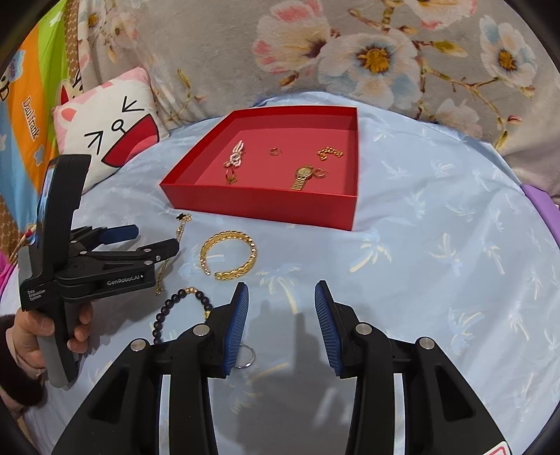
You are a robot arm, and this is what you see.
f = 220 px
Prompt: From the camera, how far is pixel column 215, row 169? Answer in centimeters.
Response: 33.1cm.

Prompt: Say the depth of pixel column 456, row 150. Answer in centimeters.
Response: 27.2cm.

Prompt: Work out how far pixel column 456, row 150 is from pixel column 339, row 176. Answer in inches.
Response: 9.9in.

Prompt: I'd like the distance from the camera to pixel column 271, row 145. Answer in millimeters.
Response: 352mm.

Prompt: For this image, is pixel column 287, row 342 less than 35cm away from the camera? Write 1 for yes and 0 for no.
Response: 1

